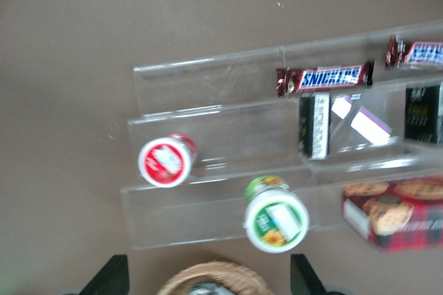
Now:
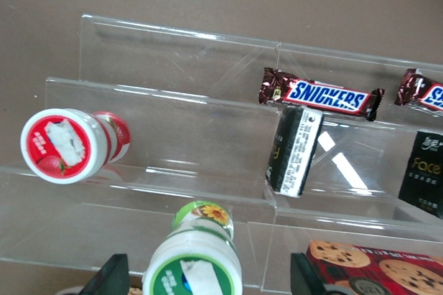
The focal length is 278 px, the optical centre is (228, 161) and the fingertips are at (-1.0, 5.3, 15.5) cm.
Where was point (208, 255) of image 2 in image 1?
[282, 200]
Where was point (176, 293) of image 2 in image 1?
[270, 227]
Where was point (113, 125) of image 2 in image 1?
[184, 142]
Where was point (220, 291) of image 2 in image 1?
[295, 219]
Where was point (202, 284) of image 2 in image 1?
[283, 217]
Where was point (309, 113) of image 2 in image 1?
[320, 97]
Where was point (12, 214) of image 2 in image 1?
[139, 218]
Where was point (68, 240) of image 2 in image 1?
[178, 226]
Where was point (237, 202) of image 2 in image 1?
[285, 171]
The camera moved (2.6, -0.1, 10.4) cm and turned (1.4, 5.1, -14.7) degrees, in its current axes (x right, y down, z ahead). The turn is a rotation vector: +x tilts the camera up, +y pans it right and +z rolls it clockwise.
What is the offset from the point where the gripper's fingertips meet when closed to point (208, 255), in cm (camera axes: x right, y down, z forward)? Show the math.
Same point in image 1: (282, 200)
Lens distortion: small
Without the rotation = (282, 200) rotated by (-1.4, -5.1, 14.7) degrees = (245, 216)
Parallax in y = 216 - 255 = -39 px
Pixels from centre = 216 - 161 = 55 px
Depth = (focal length · move down - pixels from centre · move ahead) / parallax = (278 · (-0.1) - 55 · 10.4) / (-39) = (-27.8 - 572) / (-39) = -599.8 / (-39) = 15.4 cm
Right of the camera = (x - centre x) · depth / focal length = (208 - 228) · 15.4 / 278 = -1.1 cm
Down from the camera = (y - centre y) · depth / focal length = (255 - 161) · 15.4 / 278 = 5.2 cm
From the fingertips = (right, down, depth) - fingertips = (-1.1, 5.2, 15.4) - (-1.0, 5.3, 15.5) = (-0.1, -0.1, -0.1) cm
Is that point where the fingertips would close? yes
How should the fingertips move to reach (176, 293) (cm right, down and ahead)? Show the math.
Same point in image 1: (270, 227)
Lens distortion: small
Without the rotation = (270, 227) rotated by (-1.4, -5.1, 14.7) degrees = (227, 239)
Parallax in y = 239 - 293 = -54 px
Pixels from centre = 239 - 161 = 78 px
Depth = (focal length · move down - pixels from centre · move ahead) / parallax = (278 · (-0.1) - 78 · 10.4) / (-54) = (-27.8 - 811.2) / (-54) = -839 / (-54) = 15.5 cm
Right of the camera = (x - centre x) · depth / focal length = (176 - 228) · 15.5 / 278 = -2.9 cm
Down from the camera = (y - centre y) · depth / focal length = (293 - 161) · 15.5 / 278 = 7.4 cm
From the fingertips = (right, down, depth) - fingertips = (-2.9, 7.4, 15.5) - (-1.0, 5.3, 15.5) = (-1.9, 2.1, 0.0) cm
Is that point where the fingertips would close? no
